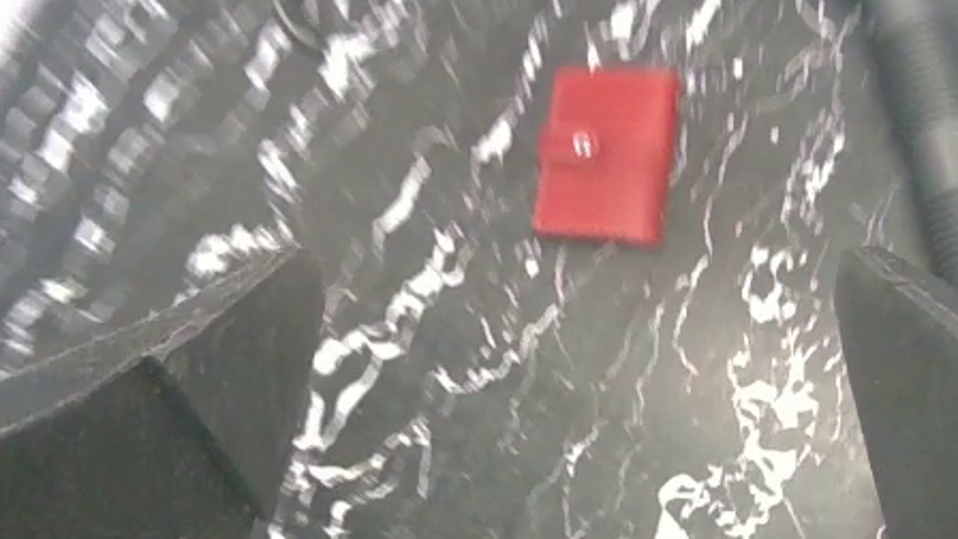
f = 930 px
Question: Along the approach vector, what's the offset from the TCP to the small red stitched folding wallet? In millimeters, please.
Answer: 277mm

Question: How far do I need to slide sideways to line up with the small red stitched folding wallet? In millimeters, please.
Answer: Right by 18mm

